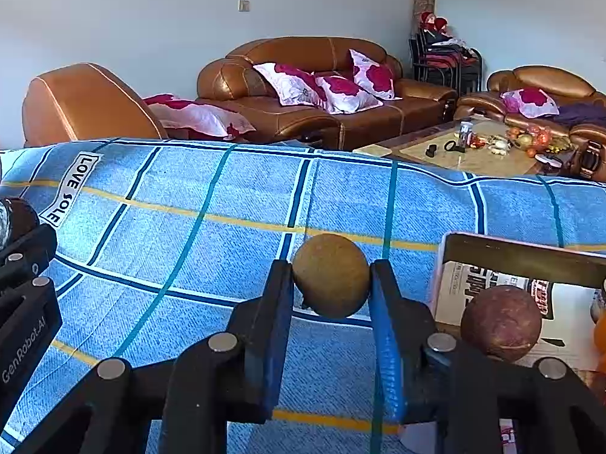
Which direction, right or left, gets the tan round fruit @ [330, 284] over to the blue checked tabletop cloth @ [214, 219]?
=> Left
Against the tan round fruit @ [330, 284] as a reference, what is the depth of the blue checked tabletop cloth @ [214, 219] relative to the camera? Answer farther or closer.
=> Farther
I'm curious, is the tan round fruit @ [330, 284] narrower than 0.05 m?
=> Yes
